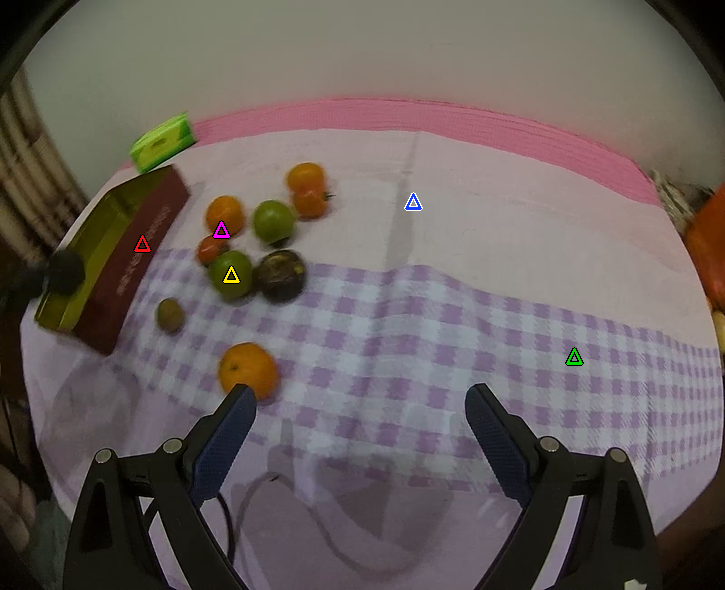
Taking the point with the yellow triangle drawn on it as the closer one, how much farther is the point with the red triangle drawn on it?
Just about 38 mm.

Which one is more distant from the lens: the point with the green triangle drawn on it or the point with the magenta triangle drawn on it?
The point with the magenta triangle drawn on it is the more distant one.

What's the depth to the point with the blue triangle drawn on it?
242 mm.

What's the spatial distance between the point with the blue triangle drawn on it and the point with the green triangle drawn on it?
It's about 191 mm.

